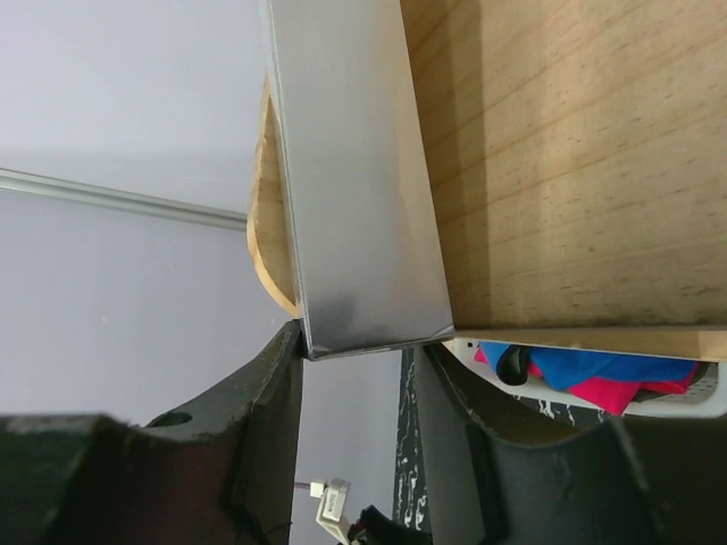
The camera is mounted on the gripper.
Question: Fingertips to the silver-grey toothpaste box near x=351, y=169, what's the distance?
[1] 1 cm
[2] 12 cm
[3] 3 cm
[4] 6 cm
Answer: 4

